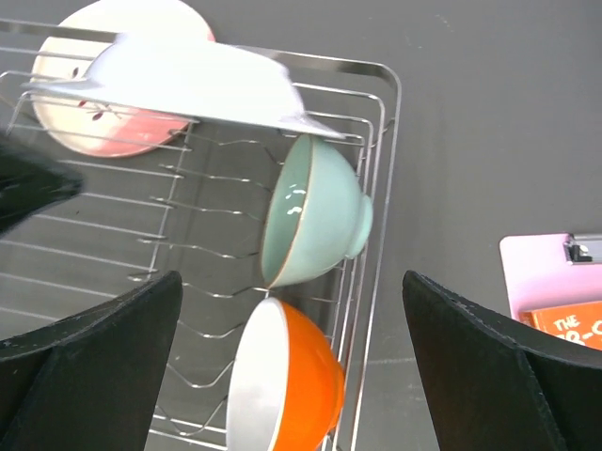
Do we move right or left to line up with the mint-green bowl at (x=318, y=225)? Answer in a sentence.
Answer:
Compared with the jaws, the mint-green bowl at (x=318, y=225) is off to the right.
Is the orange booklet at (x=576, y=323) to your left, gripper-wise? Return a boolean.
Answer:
False
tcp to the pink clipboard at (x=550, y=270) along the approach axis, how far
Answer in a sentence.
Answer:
For the fingertips to be even with the pink clipboard at (x=550, y=270), the arm must advance 10.7 centimeters.
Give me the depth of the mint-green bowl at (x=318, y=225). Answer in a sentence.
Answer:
The camera is separated from the mint-green bowl at (x=318, y=225) by 23.1 centimeters.
